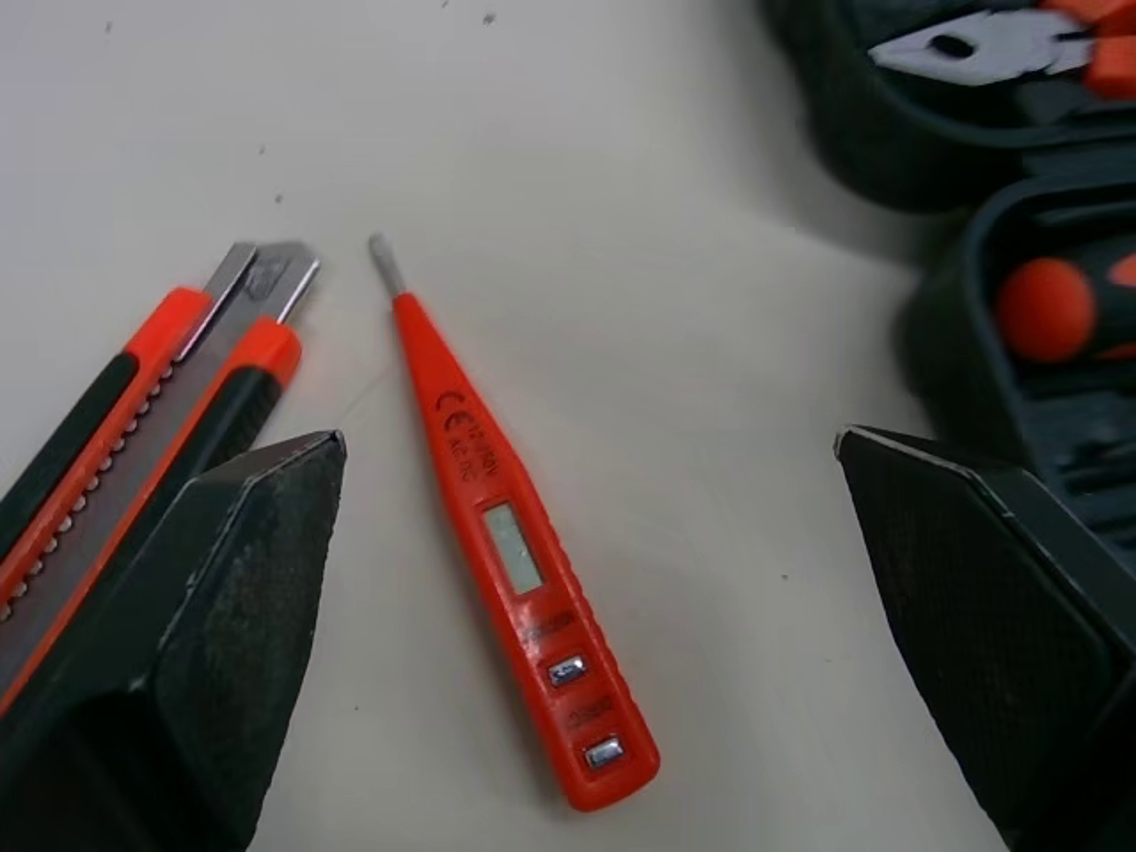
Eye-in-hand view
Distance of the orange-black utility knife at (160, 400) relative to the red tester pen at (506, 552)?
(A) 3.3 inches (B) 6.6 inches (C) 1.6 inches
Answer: A
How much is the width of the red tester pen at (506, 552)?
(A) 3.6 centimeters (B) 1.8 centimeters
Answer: B
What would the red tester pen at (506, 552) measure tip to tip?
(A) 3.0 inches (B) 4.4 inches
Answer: B
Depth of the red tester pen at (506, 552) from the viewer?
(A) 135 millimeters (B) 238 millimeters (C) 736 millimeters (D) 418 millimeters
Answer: A
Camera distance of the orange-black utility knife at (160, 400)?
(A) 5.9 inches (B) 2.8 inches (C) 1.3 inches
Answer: A
